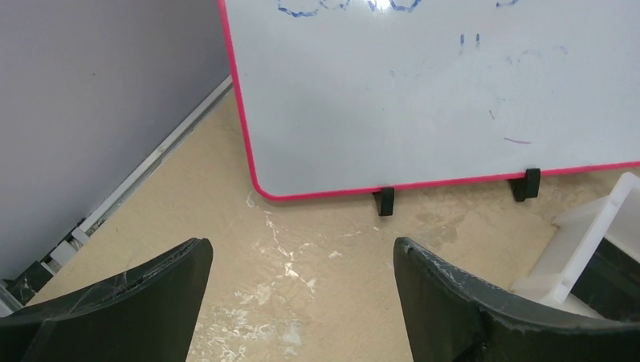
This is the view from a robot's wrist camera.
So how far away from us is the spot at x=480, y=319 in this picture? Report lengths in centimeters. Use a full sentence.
The z-distance from the camera to the spot at x=480, y=319 is 7.1 cm.
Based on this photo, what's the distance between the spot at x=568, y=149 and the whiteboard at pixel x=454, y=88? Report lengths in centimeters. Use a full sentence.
The estimated distance from the whiteboard at pixel x=454, y=88 to the spot at x=568, y=149 is 13.8 cm.
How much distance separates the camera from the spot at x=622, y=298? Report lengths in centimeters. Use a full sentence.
From the lens, the spot at x=622, y=298 is about 33.1 cm away.
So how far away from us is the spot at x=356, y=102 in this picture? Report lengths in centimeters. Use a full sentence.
The distance from the camera to the spot at x=356, y=102 is 31.7 cm.
